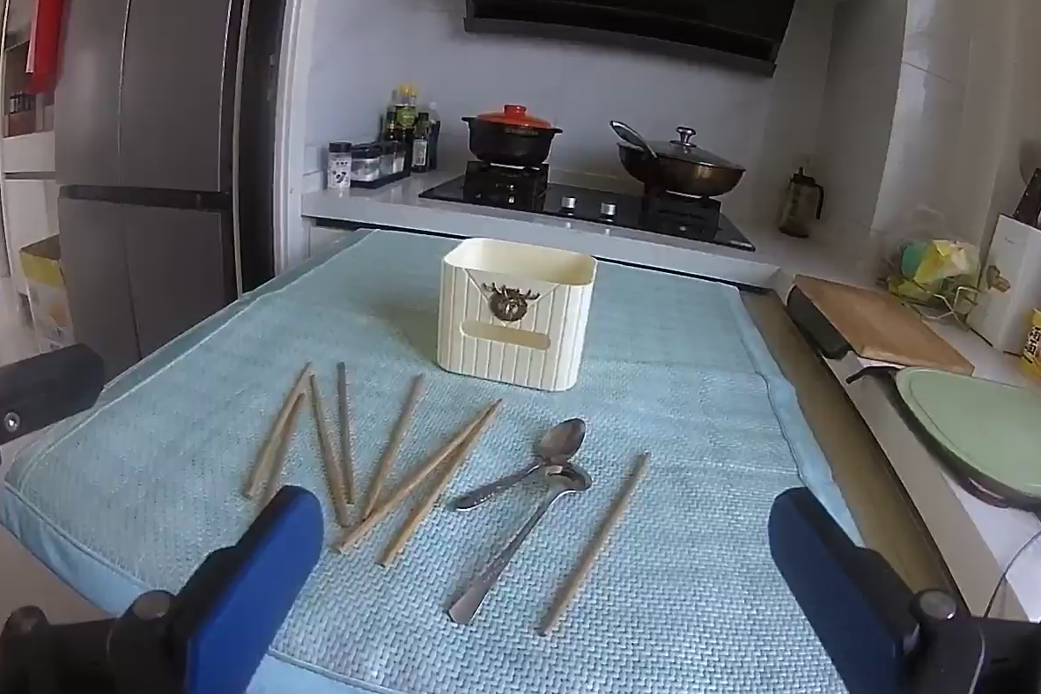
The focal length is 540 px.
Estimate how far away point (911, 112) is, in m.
0.921
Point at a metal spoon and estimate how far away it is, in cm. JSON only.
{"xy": [569, 480], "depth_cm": 45.4}
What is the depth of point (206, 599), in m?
0.068
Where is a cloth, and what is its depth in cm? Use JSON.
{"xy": [682, 675], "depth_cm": 28.3}
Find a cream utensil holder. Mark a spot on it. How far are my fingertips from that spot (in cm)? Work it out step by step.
Where the fingertips would meet: pixel (548, 477), depth ≈ 12.9 cm
Cream utensil holder: pixel (515, 305), depth ≈ 56.1 cm
Forward = object depth - fingertip depth = 56.1 - 12.9 = 43.2 cm
Right of the fingertips ≈ -3.0 cm
Down from the fingertips ≈ -6.0 cm
Straight-line distance = √(forward² + right² + down²) = √(43.2² + (-3.0)² + (-6.0)²) = 43.7 cm
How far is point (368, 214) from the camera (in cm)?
110.0
